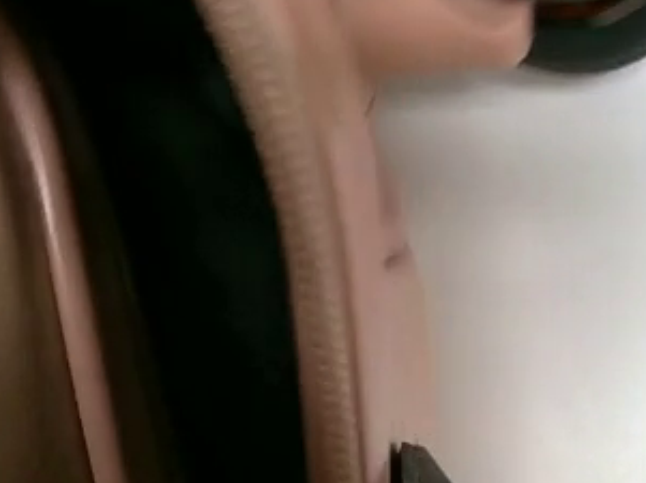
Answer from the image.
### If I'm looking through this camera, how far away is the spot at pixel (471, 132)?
Approx. 20.4 cm.

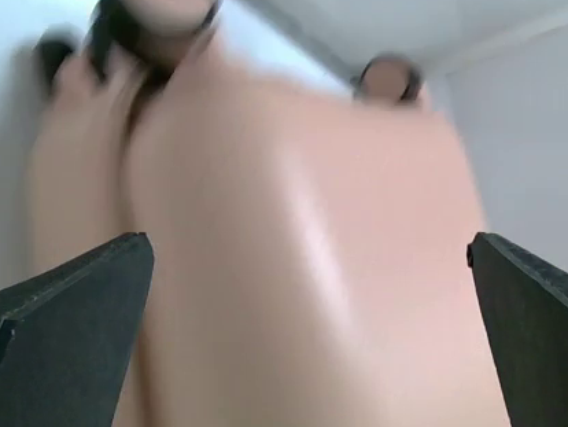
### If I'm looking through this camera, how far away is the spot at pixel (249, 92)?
Approx. 25.7 cm.

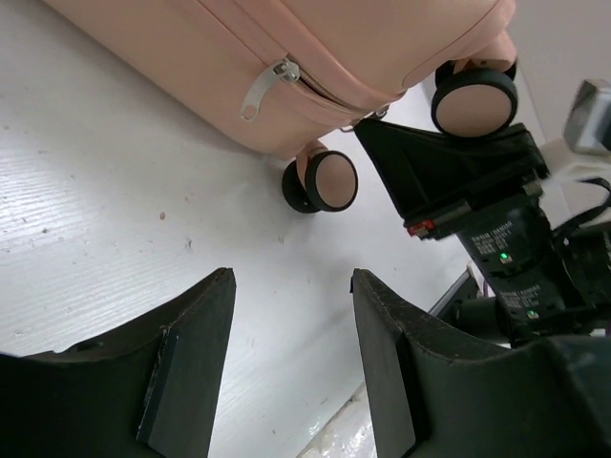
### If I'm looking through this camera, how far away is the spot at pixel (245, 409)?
Approx. 26.7 cm.

